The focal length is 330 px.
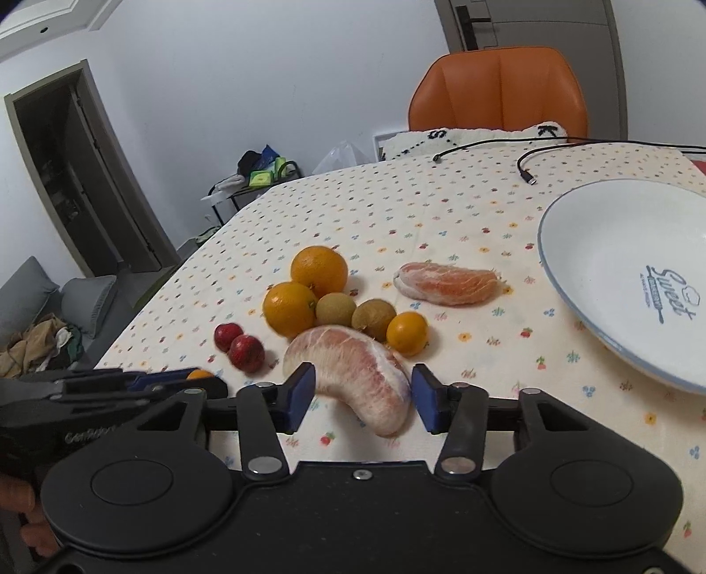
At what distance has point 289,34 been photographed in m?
1.343

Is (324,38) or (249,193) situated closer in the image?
(324,38)

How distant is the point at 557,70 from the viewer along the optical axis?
20.81 inches

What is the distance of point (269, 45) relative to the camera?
4.599 feet

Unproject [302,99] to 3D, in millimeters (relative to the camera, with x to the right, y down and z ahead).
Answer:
(-342, -1077, 1599)

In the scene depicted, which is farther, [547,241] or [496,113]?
[496,113]

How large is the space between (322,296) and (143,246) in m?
3.010

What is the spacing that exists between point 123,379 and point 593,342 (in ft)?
0.969

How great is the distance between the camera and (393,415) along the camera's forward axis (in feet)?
0.490

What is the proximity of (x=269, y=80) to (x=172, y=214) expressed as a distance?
153.0 cm

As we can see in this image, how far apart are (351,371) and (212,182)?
241.3 centimetres

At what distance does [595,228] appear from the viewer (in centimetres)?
19.8

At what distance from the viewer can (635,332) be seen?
139 millimetres

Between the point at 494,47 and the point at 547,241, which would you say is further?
the point at 494,47

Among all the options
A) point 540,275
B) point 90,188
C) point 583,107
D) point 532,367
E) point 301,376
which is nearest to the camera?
point 301,376

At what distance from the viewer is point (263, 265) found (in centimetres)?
33.8

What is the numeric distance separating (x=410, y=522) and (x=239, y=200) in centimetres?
222.7

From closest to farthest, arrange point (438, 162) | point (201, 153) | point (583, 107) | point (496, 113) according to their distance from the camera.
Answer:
point (438, 162) < point (583, 107) < point (496, 113) < point (201, 153)

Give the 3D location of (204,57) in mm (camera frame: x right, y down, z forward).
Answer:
(-990, -1461, 1492)

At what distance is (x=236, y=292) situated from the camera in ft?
1.019

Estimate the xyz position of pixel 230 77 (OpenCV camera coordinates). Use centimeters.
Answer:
(-80.1, -130.1, 157.2)

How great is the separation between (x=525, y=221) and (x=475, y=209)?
0.052m

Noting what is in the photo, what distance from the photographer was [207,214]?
2056 mm
